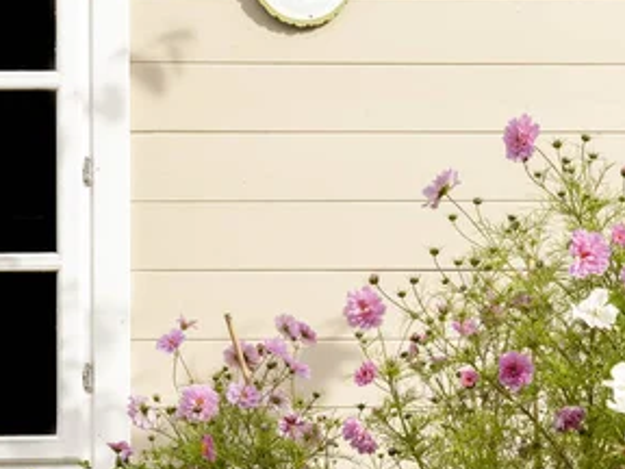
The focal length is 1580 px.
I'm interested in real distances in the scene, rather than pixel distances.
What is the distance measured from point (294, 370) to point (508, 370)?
85cm

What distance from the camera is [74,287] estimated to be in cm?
420

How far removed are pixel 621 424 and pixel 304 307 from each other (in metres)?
1.38

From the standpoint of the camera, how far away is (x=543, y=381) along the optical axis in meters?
3.10

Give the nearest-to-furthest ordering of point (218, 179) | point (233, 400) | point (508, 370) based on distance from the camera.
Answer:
point (508, 370), point (233, 400), point (218, 179)

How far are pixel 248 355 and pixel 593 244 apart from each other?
3.97 feet

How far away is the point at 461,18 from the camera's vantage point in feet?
14.0

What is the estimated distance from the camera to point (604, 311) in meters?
2.89

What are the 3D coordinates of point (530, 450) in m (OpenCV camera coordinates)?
(0.44, 0.43, 3.16)

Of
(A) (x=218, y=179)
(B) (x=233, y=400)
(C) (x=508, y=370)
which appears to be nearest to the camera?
(C) (x=508, y=370)

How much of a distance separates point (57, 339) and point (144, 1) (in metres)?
0.94

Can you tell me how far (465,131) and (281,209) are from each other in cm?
54

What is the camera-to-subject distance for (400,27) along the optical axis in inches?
168

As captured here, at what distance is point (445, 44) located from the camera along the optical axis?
4278 mm

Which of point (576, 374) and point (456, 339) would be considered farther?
point (456, 339)

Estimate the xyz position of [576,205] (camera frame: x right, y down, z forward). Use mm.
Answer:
(585, -65, 3503)

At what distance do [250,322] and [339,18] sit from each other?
0.85 metres

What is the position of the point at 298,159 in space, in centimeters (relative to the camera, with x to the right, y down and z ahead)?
(-4, -20, 425)

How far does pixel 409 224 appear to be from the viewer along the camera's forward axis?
4234 millimetres

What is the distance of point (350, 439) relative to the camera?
11.5 ft

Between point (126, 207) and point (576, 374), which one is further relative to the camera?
point (126, 207)

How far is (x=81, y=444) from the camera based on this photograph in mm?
4144
